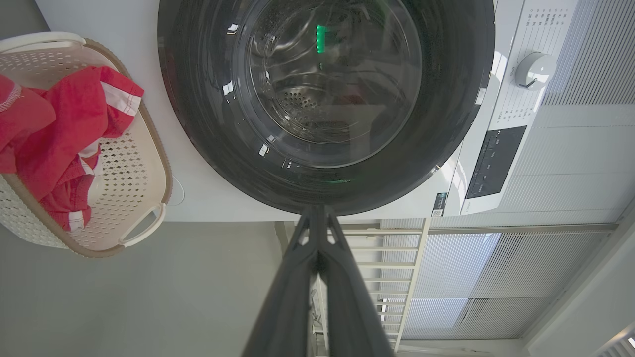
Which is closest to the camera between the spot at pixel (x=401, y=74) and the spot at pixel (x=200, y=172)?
The spot at pixel (x=401, y=74) is nearer the lens.
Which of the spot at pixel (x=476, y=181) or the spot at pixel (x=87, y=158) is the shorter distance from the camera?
the spot at pixel (x=87, y=158)
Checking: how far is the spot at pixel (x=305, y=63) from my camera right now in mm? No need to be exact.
Its depth is about 401 mm.
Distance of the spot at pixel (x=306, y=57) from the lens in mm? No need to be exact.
395 mm or so.
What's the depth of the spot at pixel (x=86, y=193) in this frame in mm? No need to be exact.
That's 402 mm.
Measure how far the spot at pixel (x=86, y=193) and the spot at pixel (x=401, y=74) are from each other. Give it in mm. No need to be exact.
I get 571 mm.
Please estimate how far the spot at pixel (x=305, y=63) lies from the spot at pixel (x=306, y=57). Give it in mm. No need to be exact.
Best guess: 10 mm.
